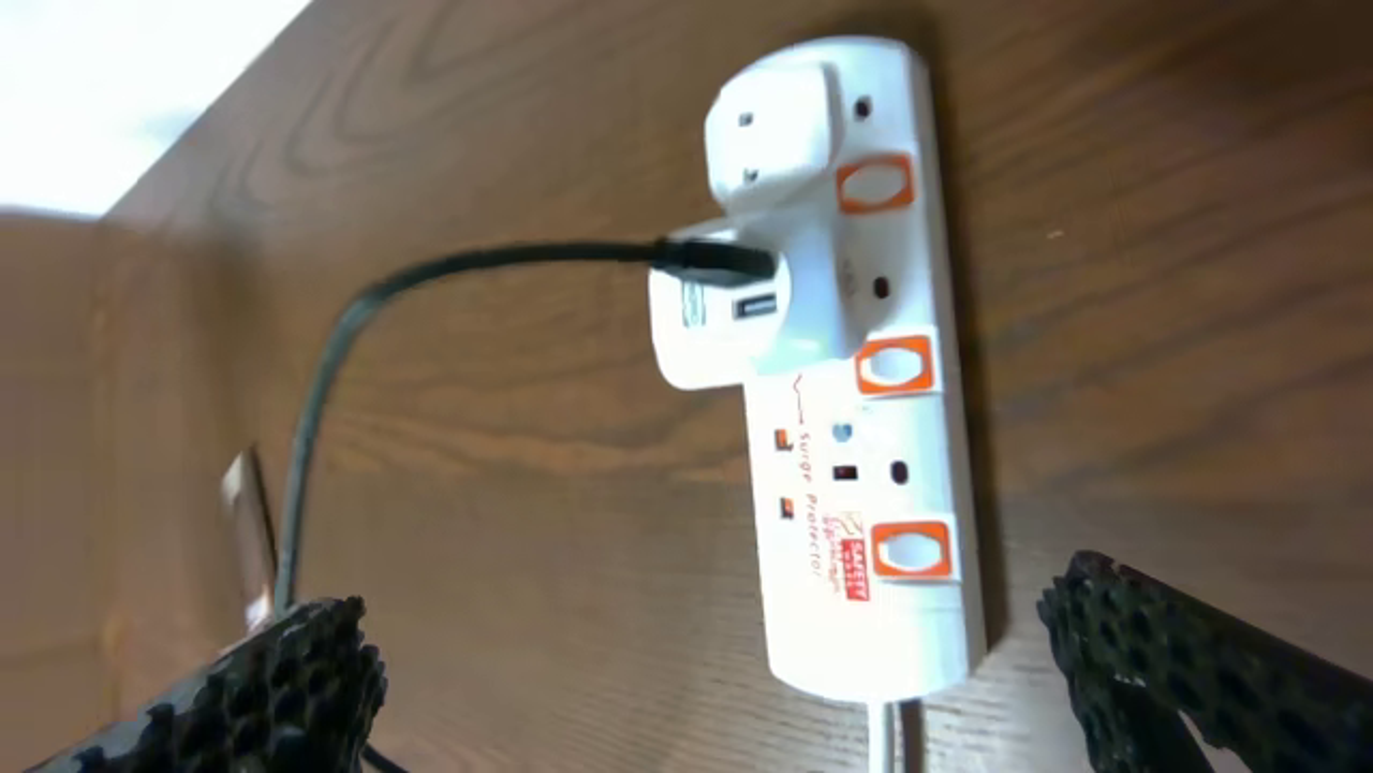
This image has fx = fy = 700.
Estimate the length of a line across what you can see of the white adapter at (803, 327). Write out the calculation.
Actual size ≈ 20.5 cm
Edges: (775, 52), (841, 701)
Apparent size = √((841 − 775)² + (701 − 52)²) = 652 px
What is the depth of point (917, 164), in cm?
20.1
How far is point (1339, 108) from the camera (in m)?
0.157
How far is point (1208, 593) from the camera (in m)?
0.174
